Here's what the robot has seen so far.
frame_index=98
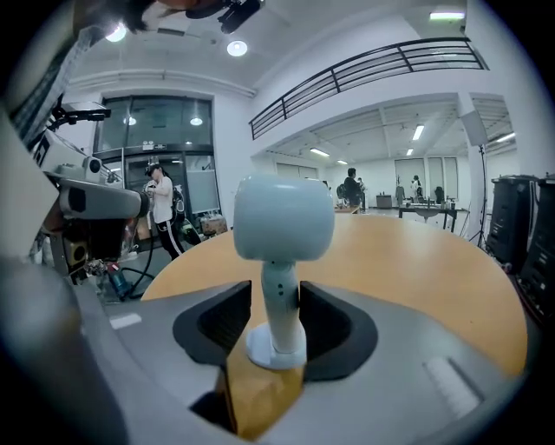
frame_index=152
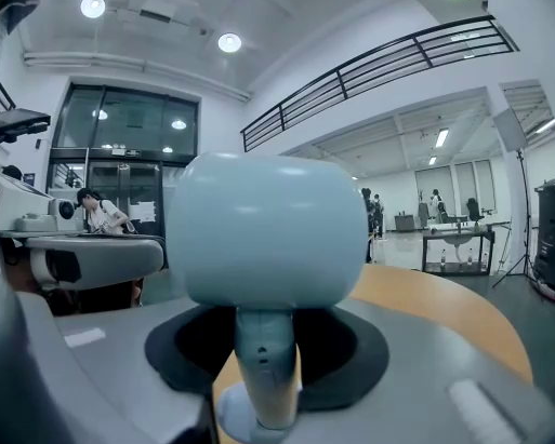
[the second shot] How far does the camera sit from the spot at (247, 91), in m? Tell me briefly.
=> Looks like 3.50 m.
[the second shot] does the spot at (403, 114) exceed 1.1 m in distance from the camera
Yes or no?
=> Yes.
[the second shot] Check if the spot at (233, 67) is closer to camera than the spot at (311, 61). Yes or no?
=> No.
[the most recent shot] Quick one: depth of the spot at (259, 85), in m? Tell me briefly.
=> 3.33 m.
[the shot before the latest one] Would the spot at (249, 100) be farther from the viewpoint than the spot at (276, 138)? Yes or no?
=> Yes.
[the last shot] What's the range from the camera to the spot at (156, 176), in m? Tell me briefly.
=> Approximately 2.81 m.
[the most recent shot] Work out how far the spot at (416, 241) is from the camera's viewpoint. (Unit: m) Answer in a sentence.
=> I'd say 3.23 m.
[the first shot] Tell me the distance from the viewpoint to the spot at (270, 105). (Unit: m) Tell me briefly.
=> 2.70 m.
